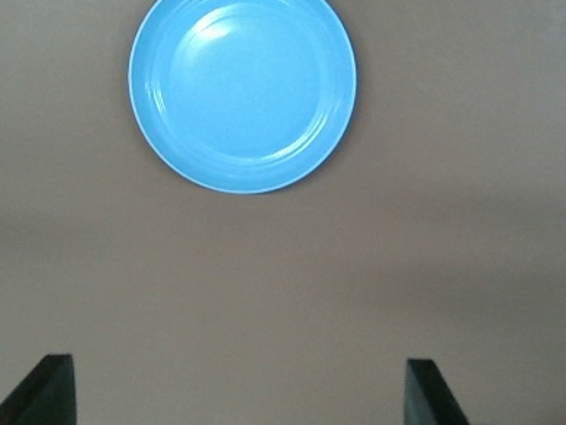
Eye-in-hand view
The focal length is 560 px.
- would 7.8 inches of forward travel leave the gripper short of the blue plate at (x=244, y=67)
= Yep
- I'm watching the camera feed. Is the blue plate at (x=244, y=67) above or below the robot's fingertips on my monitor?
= Above
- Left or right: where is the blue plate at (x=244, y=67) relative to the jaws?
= left
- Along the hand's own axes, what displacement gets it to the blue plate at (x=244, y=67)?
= Left by 0.8 inches, up by 4.3 inches, forward by 14.2 inches
